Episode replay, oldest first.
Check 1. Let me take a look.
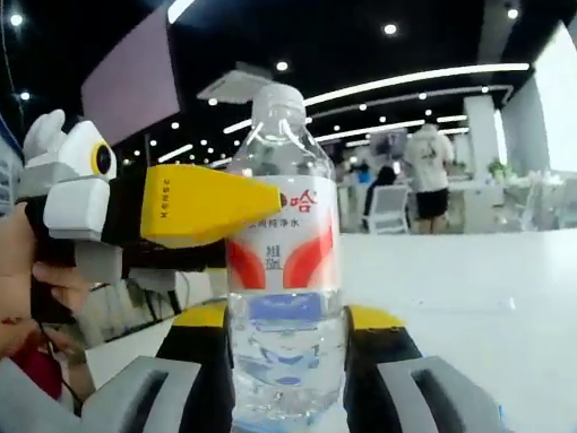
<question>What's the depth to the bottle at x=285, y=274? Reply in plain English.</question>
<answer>Depth: 0.087 m.</answer>
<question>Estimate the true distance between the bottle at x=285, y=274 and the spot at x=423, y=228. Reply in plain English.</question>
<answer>They're about 2.866 m apart.</answer>
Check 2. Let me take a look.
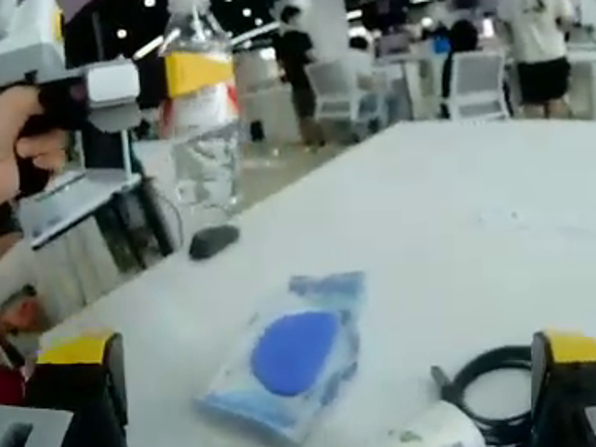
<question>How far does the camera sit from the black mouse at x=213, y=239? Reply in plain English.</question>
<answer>0.597 m from the camera.</answer>
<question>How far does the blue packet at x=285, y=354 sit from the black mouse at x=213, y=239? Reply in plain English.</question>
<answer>Roughly 0.312 m in a straight line.</answer>
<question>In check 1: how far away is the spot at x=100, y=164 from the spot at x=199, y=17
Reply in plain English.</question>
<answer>Straight line: 2.804 m.</answer>
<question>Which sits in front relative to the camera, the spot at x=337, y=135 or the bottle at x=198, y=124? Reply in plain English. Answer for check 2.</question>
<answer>The bottle at x=198, y=124 sits closer.</answer>
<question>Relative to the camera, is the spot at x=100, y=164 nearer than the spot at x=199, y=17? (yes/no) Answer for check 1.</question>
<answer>yes</answer>
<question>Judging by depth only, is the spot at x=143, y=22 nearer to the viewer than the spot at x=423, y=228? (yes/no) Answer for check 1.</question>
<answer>yes</answer>
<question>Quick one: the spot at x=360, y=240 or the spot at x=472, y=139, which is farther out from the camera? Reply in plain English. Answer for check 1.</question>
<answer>My answer is the spot at x=472, y=139.</answer>
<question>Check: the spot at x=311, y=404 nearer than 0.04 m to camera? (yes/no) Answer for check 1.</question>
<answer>no</answer>
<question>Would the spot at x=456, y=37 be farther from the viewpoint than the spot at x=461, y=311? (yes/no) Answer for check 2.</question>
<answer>yes</answer>
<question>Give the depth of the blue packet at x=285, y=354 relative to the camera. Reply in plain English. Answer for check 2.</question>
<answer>The depth is 0.331 m.</answer>
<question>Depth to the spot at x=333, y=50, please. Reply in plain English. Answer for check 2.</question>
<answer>The spot at x=333, y=50 sits about 3.002 m away.</answer>
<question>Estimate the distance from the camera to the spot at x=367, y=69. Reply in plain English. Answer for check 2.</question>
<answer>That's 2.907 m.</answer>
